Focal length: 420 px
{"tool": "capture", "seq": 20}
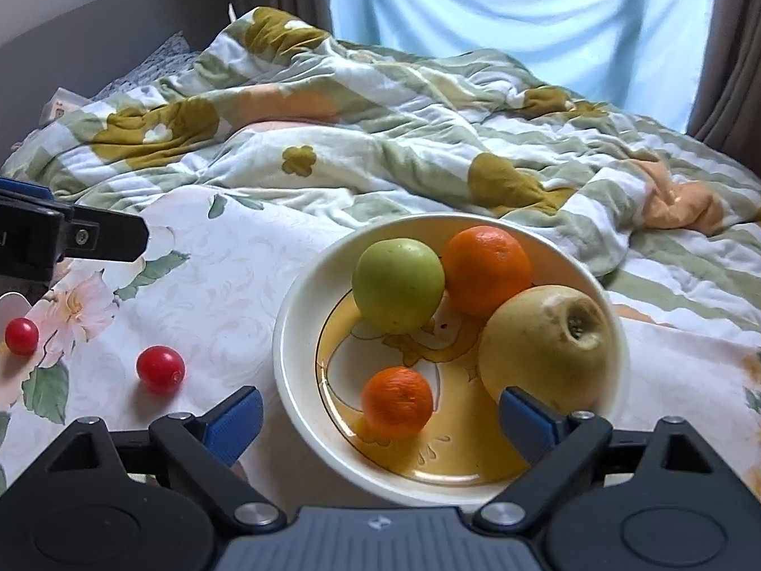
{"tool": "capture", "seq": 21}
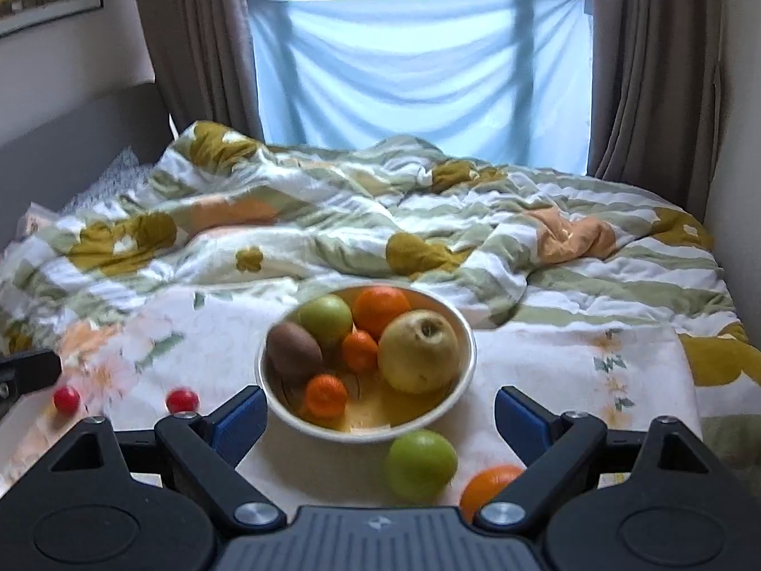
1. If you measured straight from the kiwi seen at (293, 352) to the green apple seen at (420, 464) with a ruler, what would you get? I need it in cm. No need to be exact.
15
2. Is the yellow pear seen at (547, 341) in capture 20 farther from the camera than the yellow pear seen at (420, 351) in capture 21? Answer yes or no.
no
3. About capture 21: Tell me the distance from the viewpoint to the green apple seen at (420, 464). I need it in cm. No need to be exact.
27
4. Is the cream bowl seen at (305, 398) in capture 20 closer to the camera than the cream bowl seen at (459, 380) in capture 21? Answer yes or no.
yes
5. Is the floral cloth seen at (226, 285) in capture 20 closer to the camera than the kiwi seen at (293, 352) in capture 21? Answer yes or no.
yes
